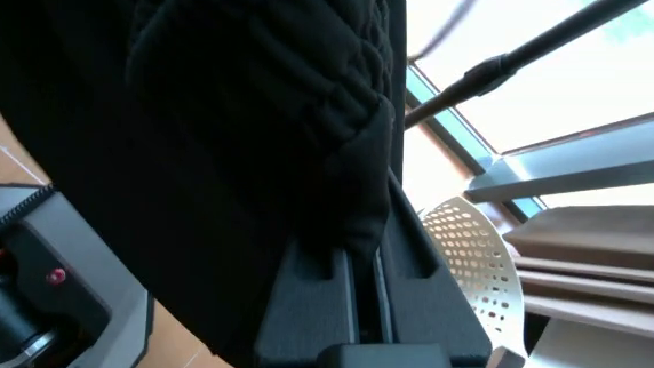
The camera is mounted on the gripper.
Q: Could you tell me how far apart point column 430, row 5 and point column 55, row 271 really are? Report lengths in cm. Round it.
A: They're about 125 centimetres apart.
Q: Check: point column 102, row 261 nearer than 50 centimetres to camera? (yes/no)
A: No.
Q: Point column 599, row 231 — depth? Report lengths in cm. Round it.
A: Point column 599, row 231 sits about 93 centimetres away.
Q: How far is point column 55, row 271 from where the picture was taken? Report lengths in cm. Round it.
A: It's roughly 72 centimetres from the lens.
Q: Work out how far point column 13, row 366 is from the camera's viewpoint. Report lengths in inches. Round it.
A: The camera is 27 inches from point column 13, row 366.
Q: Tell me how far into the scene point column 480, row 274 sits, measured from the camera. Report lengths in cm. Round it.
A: Around 103 centimetres.
